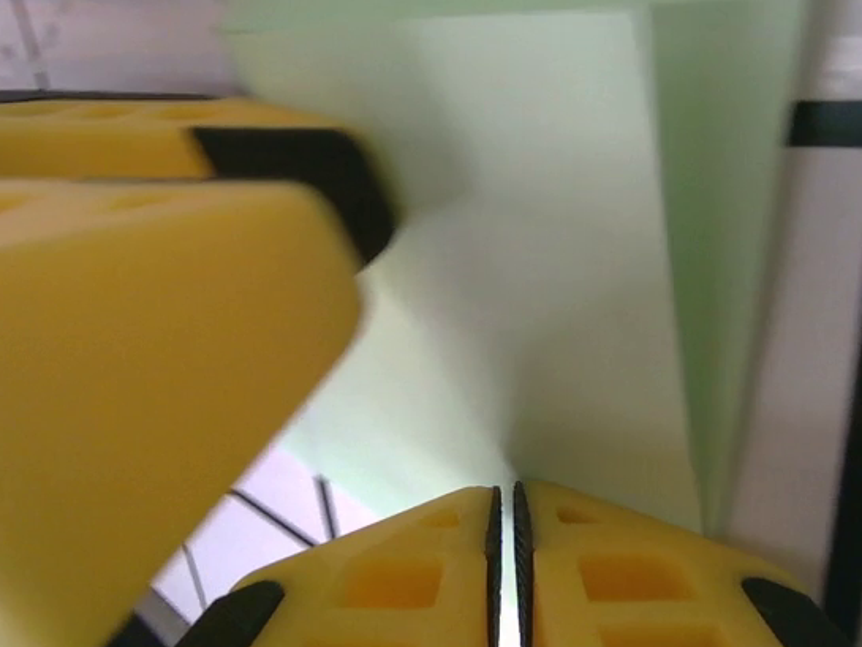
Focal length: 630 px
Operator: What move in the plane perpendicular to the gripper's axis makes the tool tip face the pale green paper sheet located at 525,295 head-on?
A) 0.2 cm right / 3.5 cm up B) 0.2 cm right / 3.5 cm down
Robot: A) 0.2 cm right / 3.5 cm up
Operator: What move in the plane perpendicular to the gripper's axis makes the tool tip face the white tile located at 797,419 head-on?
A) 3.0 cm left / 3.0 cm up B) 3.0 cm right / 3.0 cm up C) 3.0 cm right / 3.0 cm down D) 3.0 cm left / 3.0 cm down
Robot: B) 3.0 cm right / 3.0 cm up
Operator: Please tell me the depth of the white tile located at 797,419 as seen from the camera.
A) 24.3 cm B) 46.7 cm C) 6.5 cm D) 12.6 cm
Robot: C) 6.5 cm
